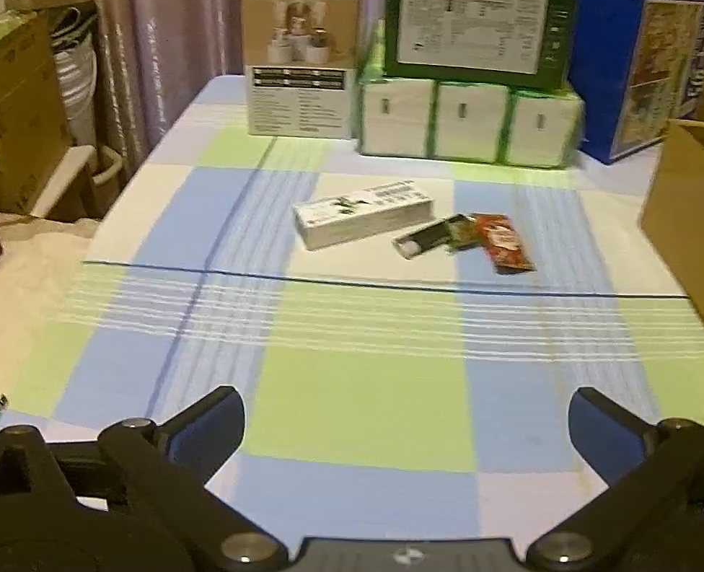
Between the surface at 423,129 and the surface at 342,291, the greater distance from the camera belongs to the surface at 423,129.
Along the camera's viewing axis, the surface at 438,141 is 59.3 cm out.
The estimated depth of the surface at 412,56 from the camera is 53.3 cm.
